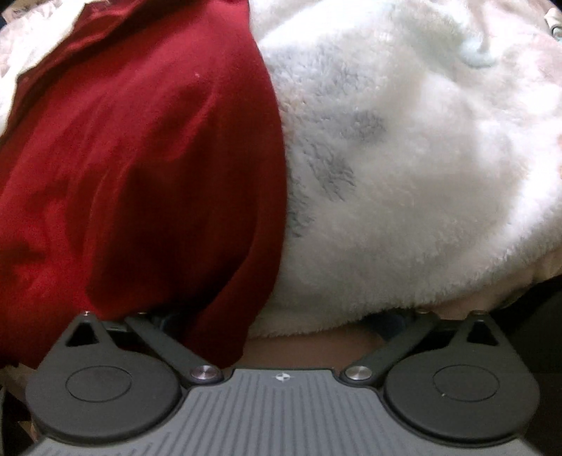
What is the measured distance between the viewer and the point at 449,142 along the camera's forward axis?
8.9cm

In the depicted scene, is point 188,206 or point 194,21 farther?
point 194,21

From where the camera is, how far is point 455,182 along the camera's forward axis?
0.284 ft

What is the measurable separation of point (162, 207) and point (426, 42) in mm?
173

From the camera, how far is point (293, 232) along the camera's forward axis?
0.091 m

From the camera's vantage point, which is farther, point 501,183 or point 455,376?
point 501,183

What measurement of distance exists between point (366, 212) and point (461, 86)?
4.23 inches

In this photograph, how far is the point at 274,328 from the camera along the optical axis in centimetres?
10.8

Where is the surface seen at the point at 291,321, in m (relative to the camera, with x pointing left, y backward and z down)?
(-0.004, -0.107, 0.036)

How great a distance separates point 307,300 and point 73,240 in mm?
110

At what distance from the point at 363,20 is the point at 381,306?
0.487 ft

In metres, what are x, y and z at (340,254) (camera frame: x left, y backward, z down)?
(-0.020, -0.091, 0.006)

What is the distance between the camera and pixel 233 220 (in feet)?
0.286

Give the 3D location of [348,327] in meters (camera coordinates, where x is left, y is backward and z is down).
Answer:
(-0.029, -0.108, 0.040)

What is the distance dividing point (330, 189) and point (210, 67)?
7.1 cm

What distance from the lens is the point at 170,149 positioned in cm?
8.2

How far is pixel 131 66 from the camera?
0.365 ft

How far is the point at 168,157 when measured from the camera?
8.1 cm

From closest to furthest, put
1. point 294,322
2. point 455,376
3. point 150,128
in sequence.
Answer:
1. point 455,376
2. point 150,128
3. point 294,322

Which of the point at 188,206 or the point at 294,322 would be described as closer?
the point at 188,206

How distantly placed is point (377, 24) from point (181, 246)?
0.491 feet

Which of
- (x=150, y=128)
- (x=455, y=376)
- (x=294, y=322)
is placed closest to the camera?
(x=455, y=376)

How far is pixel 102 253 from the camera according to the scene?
82mm
